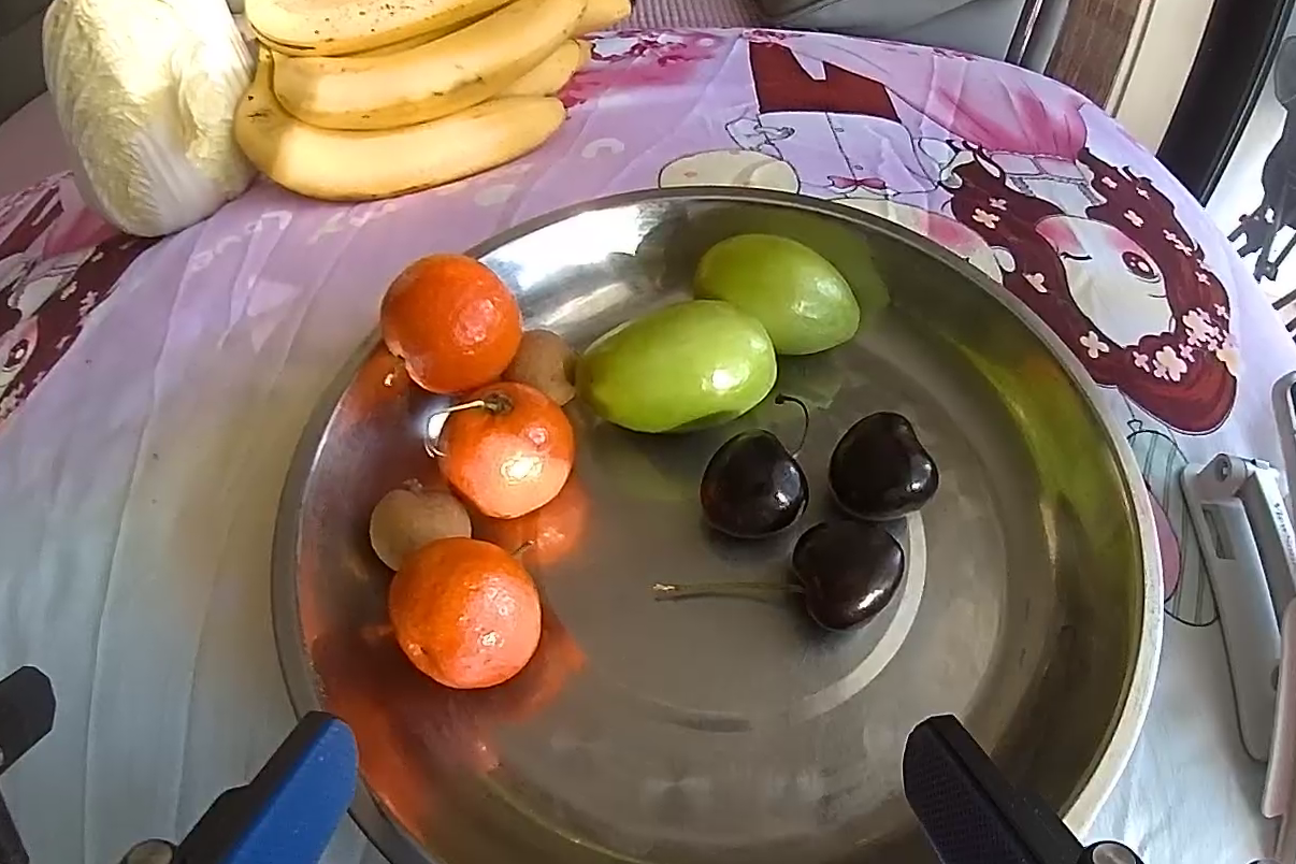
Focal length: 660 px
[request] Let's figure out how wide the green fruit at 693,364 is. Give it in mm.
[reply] Approximately 35 mm.
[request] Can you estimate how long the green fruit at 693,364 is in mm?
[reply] Probably 55 mm.
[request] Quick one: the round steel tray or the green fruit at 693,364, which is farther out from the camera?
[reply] the green fruit
